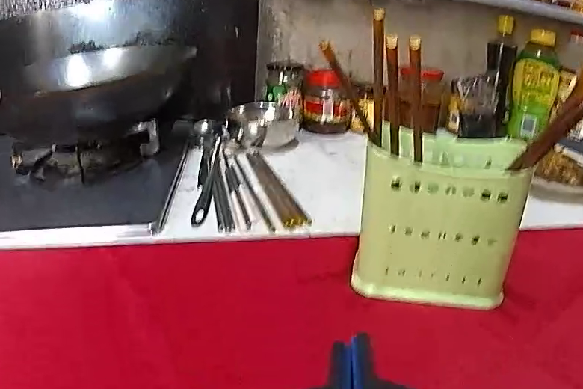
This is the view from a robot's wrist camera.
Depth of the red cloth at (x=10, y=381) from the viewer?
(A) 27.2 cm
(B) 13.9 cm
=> (A)
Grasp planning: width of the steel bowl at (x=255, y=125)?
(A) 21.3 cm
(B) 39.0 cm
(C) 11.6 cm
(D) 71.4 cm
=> (C)
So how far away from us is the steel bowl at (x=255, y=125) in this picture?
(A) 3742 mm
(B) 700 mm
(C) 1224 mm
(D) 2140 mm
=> (B)
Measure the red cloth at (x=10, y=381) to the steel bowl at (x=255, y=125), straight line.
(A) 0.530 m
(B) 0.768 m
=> (A)
